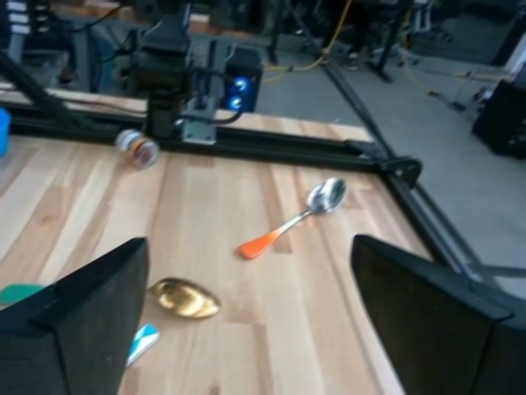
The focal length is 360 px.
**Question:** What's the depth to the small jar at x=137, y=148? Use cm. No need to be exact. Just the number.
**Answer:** 50

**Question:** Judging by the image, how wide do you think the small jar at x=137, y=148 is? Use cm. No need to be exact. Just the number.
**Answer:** 4

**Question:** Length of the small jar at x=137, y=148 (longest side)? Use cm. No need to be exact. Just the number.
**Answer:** 6

